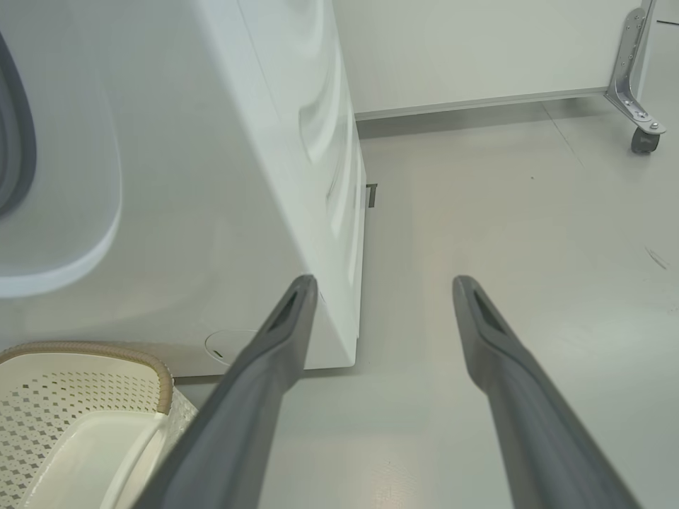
1. Does the photo show a castor? Reply YES or NO.
YES
2. How far is the point at (199, 375) from where the picture was taken in meters?
0.435
3. Along the viewing direction, how far away is the point at (268, 144) in meters?
0.214
4. Is a pale wall panel in the frame? Reply YES or NO.
YES
5. Where in the image do you see a white washing machine, and how far from the camera (in meters)? If it isn't there, say 'not visible'.
(216, 177), 0.220 m
